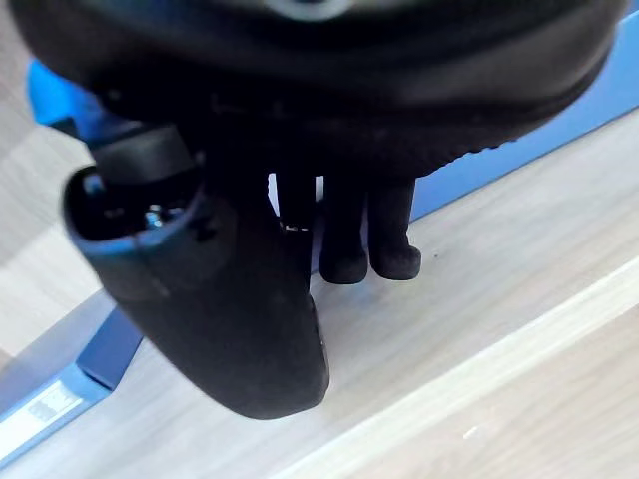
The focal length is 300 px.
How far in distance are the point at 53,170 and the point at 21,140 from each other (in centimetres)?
5.1

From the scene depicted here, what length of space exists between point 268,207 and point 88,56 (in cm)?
3.6

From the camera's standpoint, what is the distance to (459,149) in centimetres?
6.3

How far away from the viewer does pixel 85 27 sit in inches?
1.60

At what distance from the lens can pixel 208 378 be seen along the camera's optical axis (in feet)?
0.23

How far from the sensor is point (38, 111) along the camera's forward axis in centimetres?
6.2

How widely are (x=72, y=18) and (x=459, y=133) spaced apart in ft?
0.21

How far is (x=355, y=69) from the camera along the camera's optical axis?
0.04 metres

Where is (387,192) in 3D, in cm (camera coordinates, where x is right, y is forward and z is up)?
(2.3, 10.9, 1.8)

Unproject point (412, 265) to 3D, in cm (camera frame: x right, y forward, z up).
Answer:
(3.4, 11.6, -0.9)

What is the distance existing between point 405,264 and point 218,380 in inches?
3.00

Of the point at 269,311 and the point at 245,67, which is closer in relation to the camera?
the point at 245,67

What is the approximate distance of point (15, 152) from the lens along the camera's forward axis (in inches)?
15.32

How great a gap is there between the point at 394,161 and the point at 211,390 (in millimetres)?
69

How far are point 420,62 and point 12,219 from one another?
585 millimetres

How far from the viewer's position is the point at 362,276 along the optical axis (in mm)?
121

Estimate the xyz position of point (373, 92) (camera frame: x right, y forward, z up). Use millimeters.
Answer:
(7, 45, 22)

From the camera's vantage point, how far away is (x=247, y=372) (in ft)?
0.23

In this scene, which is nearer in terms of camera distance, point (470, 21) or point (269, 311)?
point (470, 21)

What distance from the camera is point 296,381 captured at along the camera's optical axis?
3.05 inches

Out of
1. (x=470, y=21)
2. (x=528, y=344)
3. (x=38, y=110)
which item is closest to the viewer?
(x=470, y=21)

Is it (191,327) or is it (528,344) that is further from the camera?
(528,344)

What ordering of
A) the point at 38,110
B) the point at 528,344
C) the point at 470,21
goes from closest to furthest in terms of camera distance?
1. the point at 470,21
2. the point at 38,110
3. the point at 528,344
